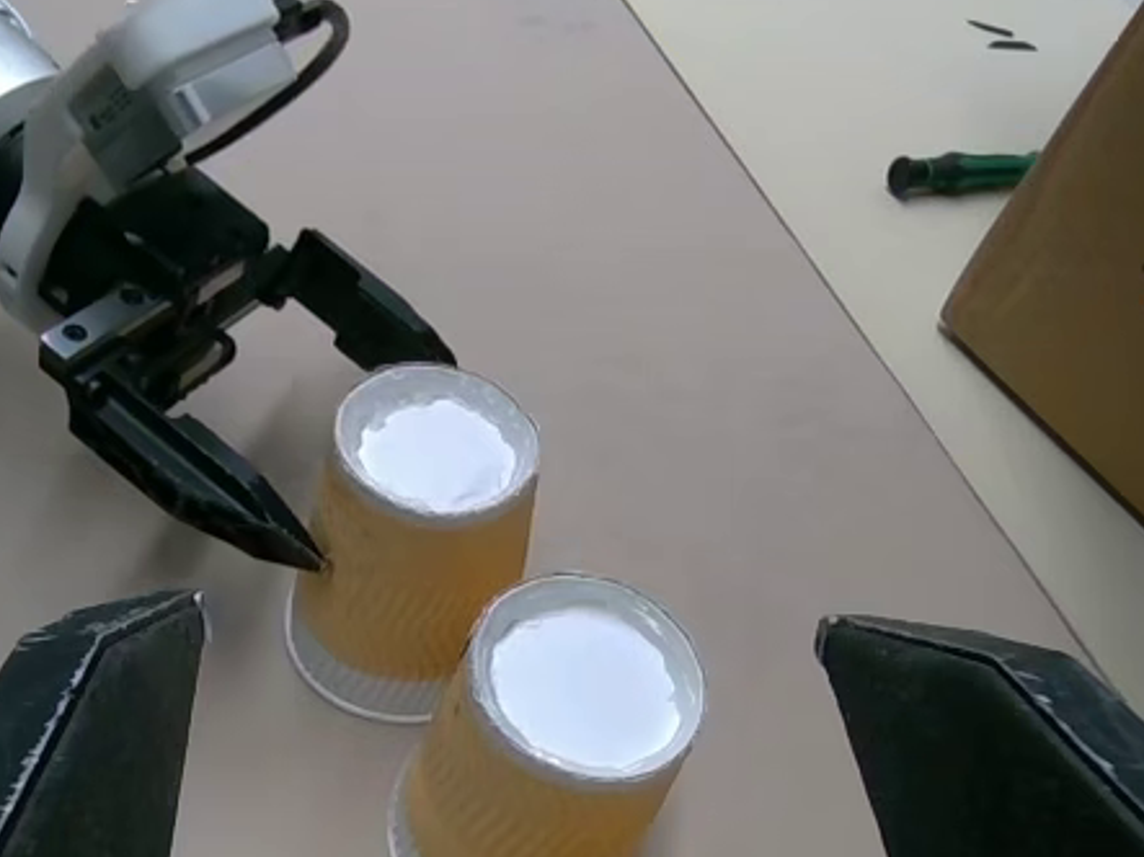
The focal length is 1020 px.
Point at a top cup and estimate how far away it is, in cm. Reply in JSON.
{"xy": [432, 473], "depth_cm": 25.8}
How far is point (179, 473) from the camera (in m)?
0.26
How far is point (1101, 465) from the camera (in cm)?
41.2
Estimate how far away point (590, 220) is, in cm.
47.6
